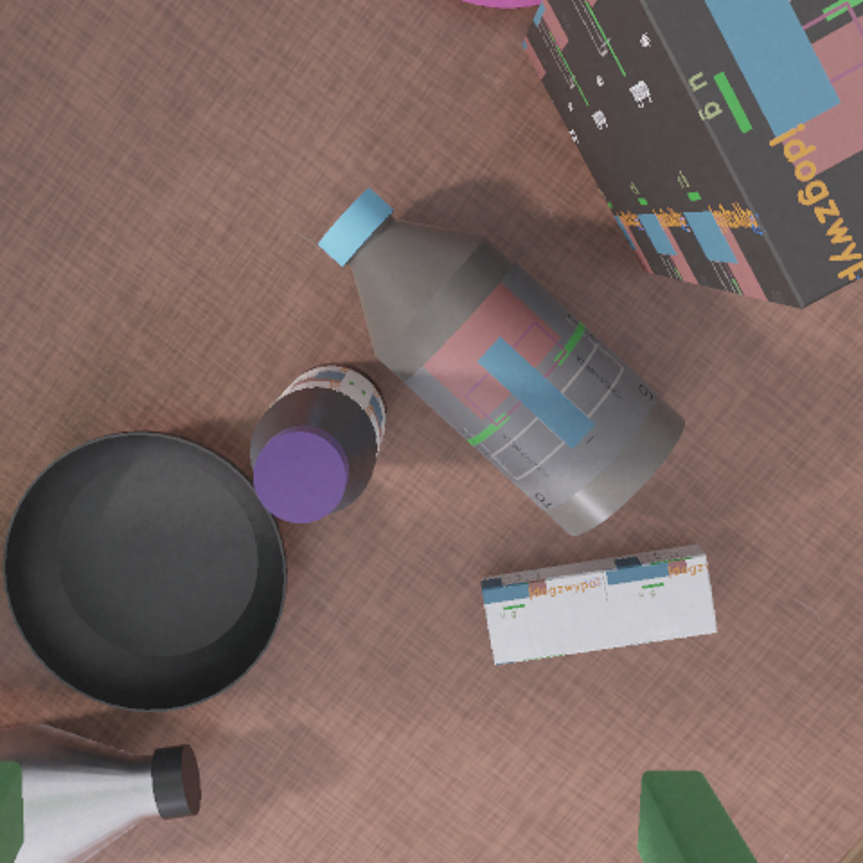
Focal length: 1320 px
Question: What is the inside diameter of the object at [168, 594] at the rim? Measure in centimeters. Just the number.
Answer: 11.8

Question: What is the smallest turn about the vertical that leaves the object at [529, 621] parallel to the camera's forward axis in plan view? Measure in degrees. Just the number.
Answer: 78

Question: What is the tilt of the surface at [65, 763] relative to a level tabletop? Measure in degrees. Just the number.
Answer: 61

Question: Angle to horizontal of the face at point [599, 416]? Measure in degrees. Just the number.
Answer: 20

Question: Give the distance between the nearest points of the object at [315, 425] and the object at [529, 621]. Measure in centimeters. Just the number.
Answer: 7.2

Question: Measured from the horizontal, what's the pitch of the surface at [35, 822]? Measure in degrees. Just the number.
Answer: 27

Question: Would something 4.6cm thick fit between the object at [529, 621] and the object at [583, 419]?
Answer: nope

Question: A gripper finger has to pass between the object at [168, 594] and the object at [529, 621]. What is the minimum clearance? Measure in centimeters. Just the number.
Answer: 8.1

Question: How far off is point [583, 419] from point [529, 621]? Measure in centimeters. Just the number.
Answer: 10.3

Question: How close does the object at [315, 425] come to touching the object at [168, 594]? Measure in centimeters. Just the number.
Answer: 1.7

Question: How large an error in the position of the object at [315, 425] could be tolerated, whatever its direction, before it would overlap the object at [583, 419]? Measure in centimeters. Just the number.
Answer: 1.1

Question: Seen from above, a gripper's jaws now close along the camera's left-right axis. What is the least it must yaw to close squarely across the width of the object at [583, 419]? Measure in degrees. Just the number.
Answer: 49

